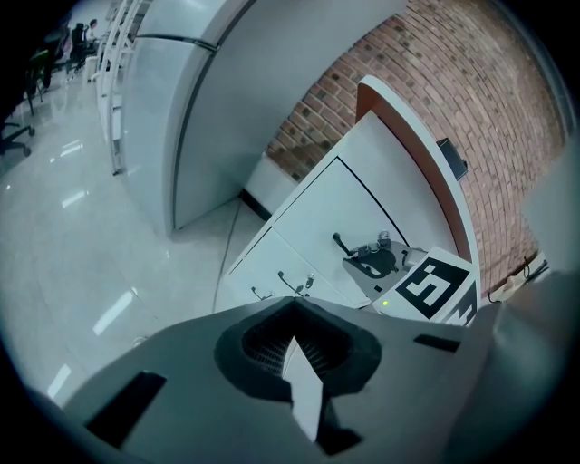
Query: Distance of pixel <214, 150> from camera < 0.75 m?
Result: Yep
Query: Which is nearer to the camera, would you say: pixel <167, 199> or pixel <273, 171>? Tell me briefly.
Result: The nearer one is pixel <167, 199>.
Query: What's the length of the vector from pixel <273, 171> to pixel <282, 289>? Tell me briefly.
Result: Roughly 0.646 m.
